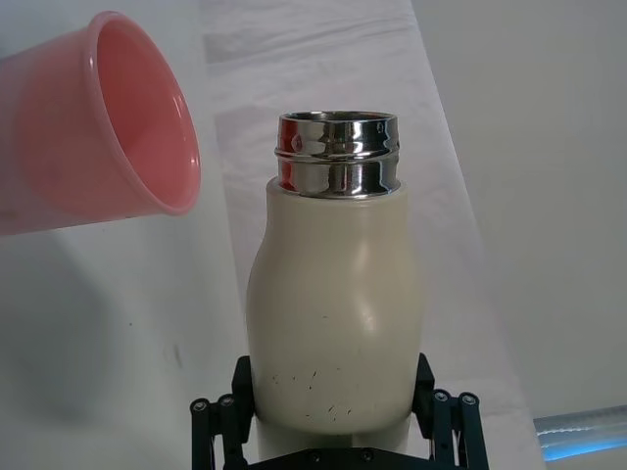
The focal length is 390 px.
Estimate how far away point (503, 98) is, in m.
0.75
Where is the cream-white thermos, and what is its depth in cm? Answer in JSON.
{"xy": [334, 315], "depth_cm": 12.4}
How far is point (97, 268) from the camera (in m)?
0.21
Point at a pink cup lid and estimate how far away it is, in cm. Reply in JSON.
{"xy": [98, 127], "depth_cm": 10.1}
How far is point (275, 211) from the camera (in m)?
0.13
